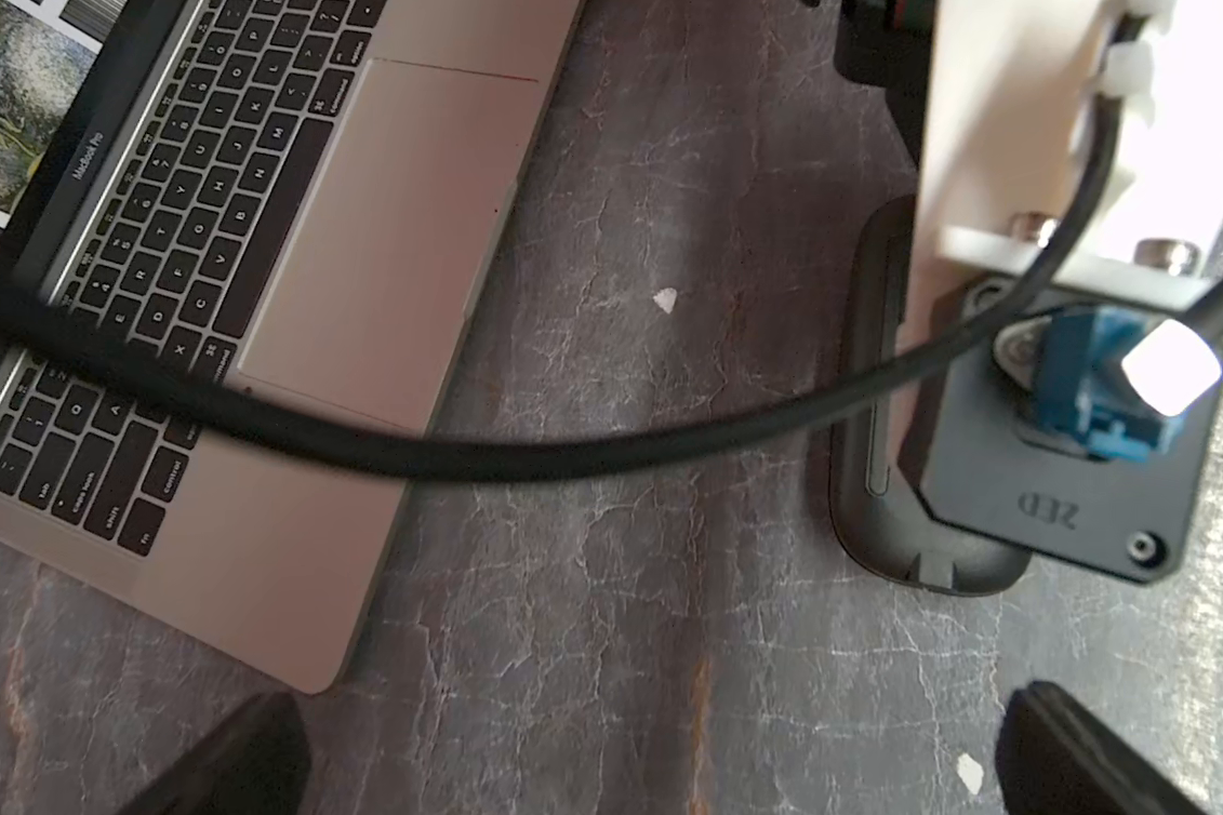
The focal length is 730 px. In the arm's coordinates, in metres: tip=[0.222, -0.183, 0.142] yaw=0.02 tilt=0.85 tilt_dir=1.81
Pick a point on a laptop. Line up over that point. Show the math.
Laptop: pixel (196, 92)
Spot straight below the gripper: (765, 651)
Offset right in the image ≈ -0.249 m
Offset up in the image ≈ 0.222 m
Image right, in the arm's axes = (cos(yaw), sin(yaw)) = (cos(0.02), sin(0.02)) = (1.000, 0.020)
Image up, in the arm's axes = (-sin(yaw), cos(yaw)) = (-0.020, 1.000)
Move = offset right · image right + offset up · image up = -0.249 · (1.000, 0.020) + 0.222 · (-0.020, 1.000) = (-0.253, 0.217) m
Target = tip + move = (0.222, -0.183) + (-0.253, 0.217) = (-0.031, 0.034) m
Distance to move = √((-0.253)² + 0.217²) = 0.333 m
Lined up before the move (within 0.02 m)? 0.333 ≥ 0.02, so no
